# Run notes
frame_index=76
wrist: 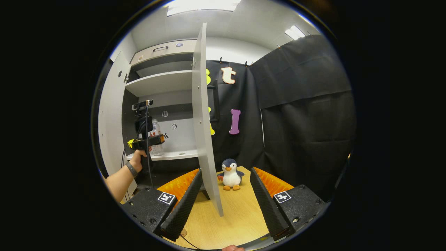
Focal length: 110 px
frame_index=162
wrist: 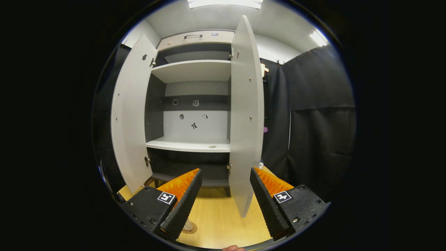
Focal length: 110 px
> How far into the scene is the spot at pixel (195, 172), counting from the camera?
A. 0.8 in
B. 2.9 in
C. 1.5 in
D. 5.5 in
D
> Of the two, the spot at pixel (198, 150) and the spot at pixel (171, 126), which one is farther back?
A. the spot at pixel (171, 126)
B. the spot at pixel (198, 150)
A
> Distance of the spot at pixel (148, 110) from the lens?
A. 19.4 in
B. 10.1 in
A
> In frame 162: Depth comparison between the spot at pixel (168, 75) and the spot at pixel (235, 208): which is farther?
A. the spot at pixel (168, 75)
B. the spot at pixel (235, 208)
A
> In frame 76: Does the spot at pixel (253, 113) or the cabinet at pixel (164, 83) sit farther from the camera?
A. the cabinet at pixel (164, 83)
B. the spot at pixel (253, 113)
B
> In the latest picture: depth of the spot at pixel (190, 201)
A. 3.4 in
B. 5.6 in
A
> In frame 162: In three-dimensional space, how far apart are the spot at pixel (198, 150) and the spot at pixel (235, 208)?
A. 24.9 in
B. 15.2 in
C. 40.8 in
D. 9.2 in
B
